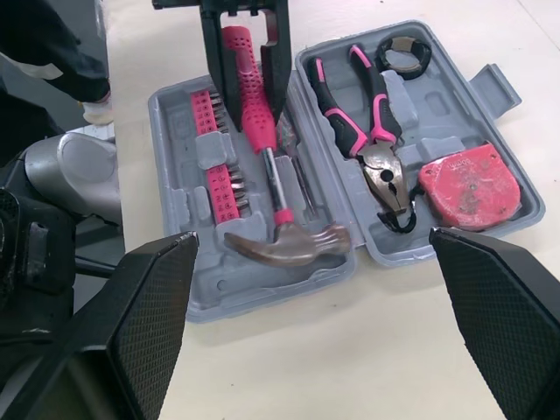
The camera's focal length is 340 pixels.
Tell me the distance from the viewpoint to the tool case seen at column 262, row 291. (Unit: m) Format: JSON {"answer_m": 0.212}
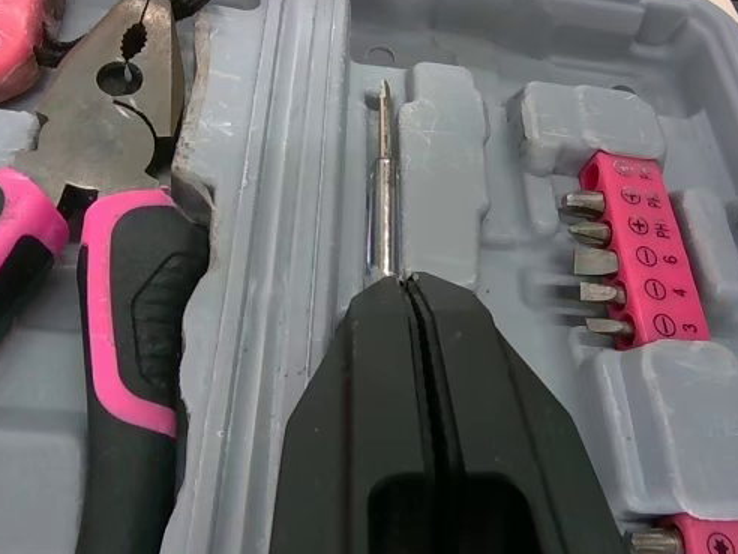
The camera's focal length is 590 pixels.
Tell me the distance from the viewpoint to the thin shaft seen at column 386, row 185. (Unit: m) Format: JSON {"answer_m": 0.116}
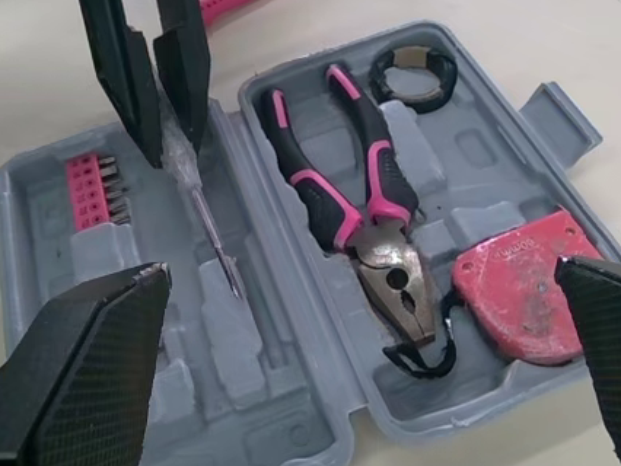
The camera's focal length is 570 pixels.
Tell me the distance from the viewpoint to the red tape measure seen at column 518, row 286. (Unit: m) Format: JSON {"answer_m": 0.221}
